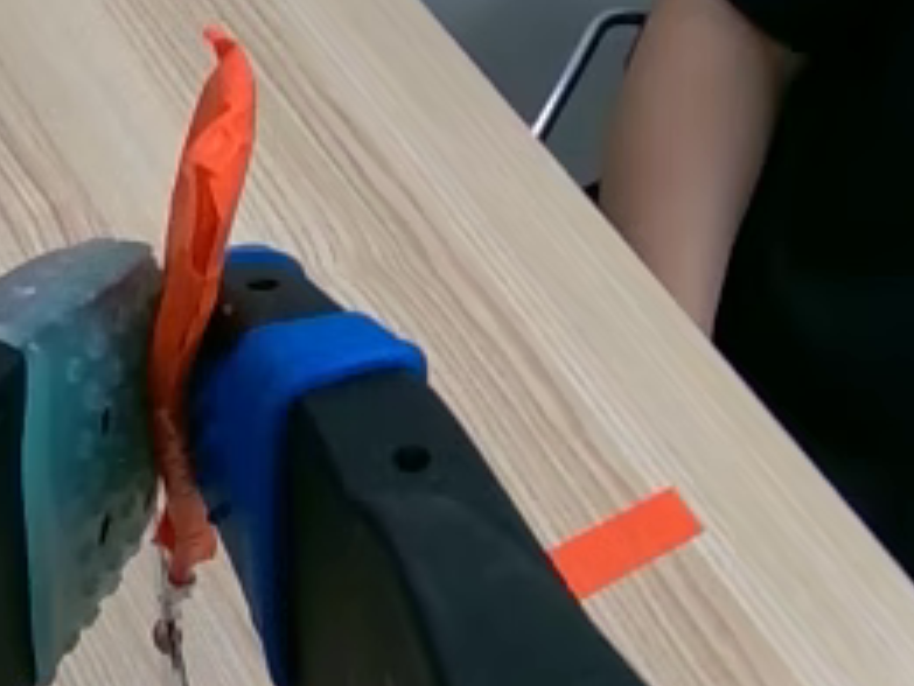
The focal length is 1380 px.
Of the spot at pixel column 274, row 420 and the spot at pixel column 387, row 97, the spot at pixel column 387, row 97 is lower.
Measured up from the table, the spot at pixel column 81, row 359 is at 12.2 in.
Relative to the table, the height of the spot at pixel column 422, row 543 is 13.2 in.
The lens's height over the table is 15.9 in.
